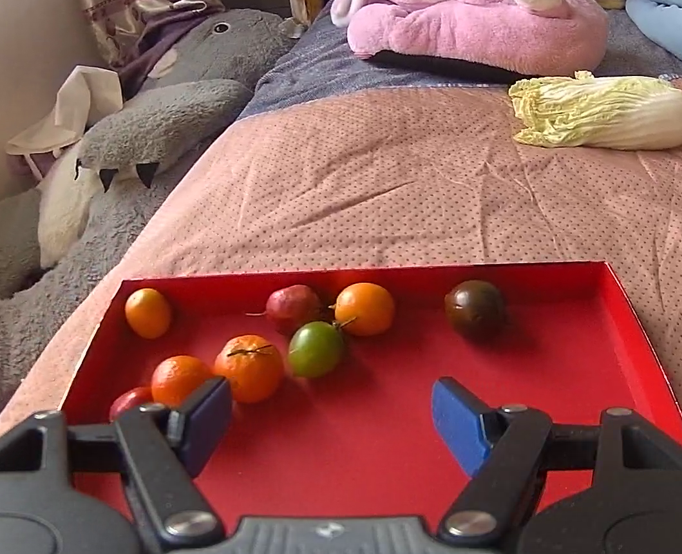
nearer of the pink bedspread at (389, 196) and point (442, 35): the pink bedspread at (389, 196)
depth reading for point (132, 480): 0.073m
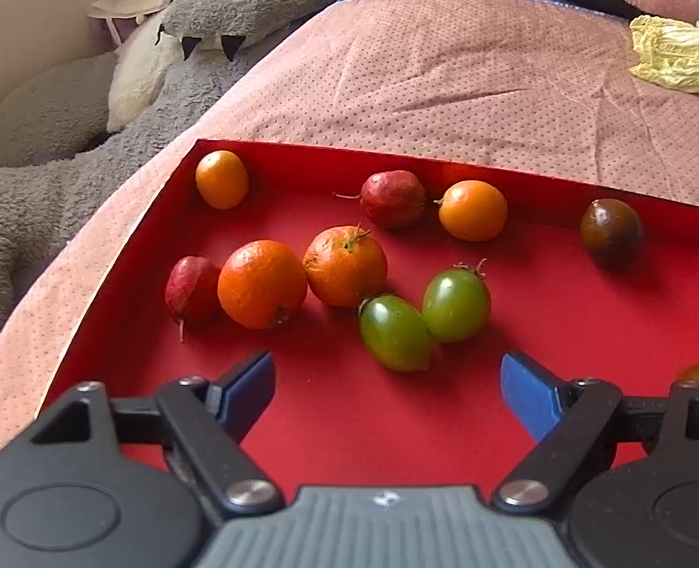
nearer of the grey plush at (67, 122) and the dark tomato at (610, 234): the dark tomato
depth reading for point (471, 180): 0.248m
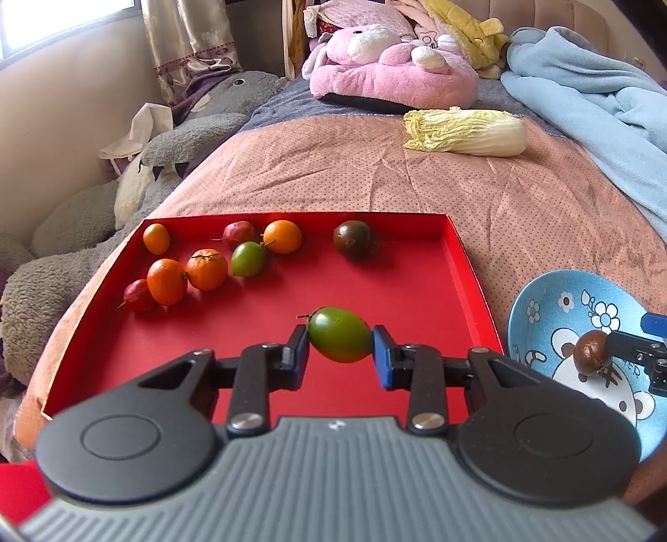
nearer of the red tray at (462, 259) and the green tomato at (339, 340): the green tomato
depth reading for point (112, 223): 0.797m
